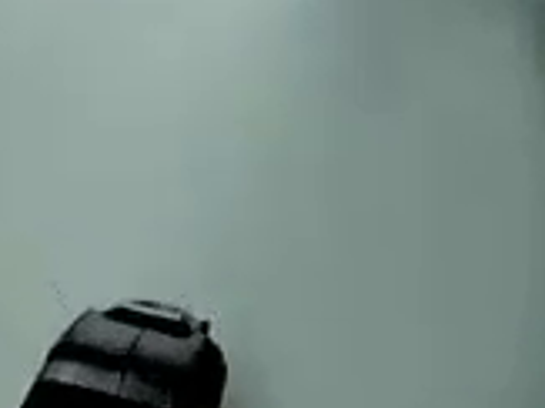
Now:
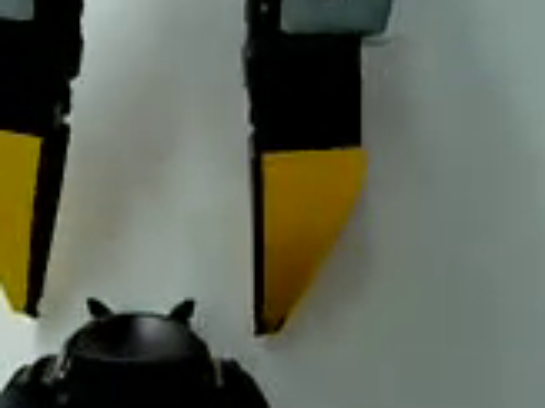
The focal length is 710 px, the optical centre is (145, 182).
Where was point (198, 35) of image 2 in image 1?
[312, 159]
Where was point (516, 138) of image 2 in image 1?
[528, 282]
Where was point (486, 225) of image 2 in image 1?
[482, 337]
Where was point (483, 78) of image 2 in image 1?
[516, 233]
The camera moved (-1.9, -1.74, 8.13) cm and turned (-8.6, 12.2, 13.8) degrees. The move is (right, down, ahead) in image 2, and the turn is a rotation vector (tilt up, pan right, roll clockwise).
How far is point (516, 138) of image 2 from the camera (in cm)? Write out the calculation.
Same point in image 1: (528, 282)
Lens distortion: too large to triangulate
Estimated depth ≈ 20.2 cm
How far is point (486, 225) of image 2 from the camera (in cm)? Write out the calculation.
Same point in image 1: (482, 337)
Lens distortion: too large to triangulate
Estimated depth ≈ 18.7 cm
